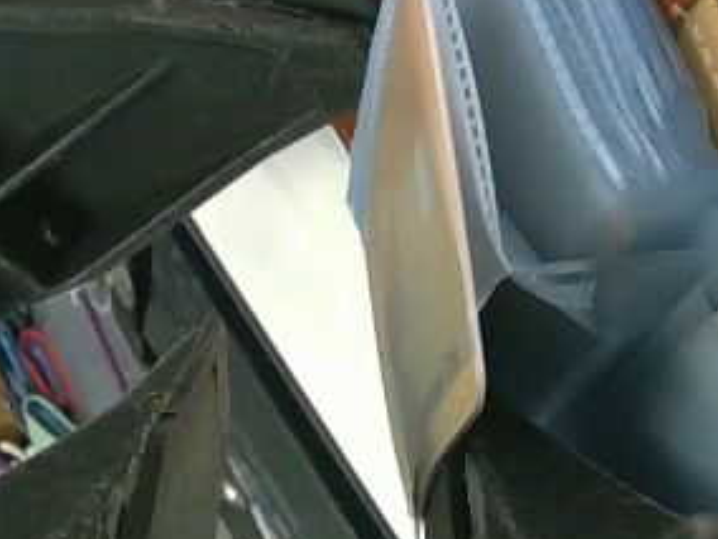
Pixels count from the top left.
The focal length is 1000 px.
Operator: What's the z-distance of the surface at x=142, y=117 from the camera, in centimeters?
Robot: 16.9 cm
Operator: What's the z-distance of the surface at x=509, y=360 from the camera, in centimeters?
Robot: 11.1 cm
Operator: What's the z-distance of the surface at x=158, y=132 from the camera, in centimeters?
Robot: 17.1 cm
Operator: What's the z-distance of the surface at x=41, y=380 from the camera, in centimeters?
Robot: 76.5 cm
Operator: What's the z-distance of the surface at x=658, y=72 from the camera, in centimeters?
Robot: 9.2 cm
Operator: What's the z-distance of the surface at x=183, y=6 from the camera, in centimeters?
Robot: 15.6 cm
